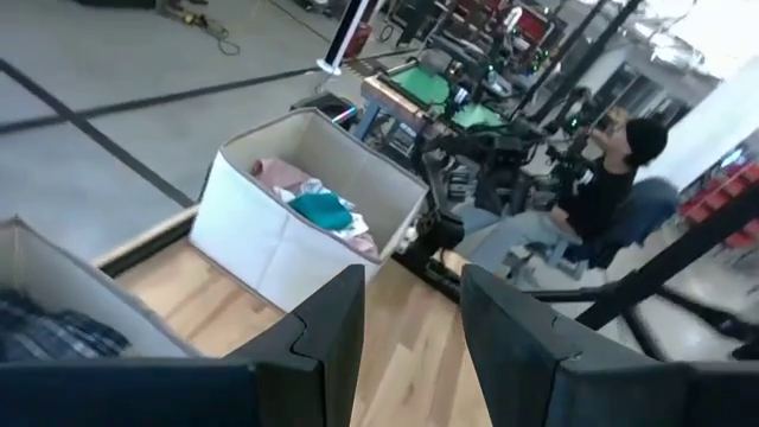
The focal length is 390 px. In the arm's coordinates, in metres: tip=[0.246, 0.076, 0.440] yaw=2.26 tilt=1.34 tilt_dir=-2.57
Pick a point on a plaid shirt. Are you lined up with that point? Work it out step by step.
Plaid shirt: at (43, 336)
Spot straight below the gripper: below the image
Offset right in the image ≈ -0.182 m
Offset up in the image ≈ 0.125 m
Image right, in the arm's axes = (cos(yaw), sin(yaw)) = (cos(2.26), sin(2.26)) = (-0.636, 0.772)
Image up, in the arm's axes = (-sin(yaw), cos(yaw)) = (-0.772, -0.636)
Move = offset right · image right + offset up · image up = -0.182 · (-0.636, 0.772) + 0.125 · (-0.772, -0.636) = (0.019, -0.220) m
Target = tip + move = (0.246, 0.076) + (0.019, -0.220) = (0.265, -0.144) m
Length of the move = √(0.019² + (-0.220)²) = 0.221 m
Lined up (within 0.02 m)? 0.221 ≥ 0.02, so no
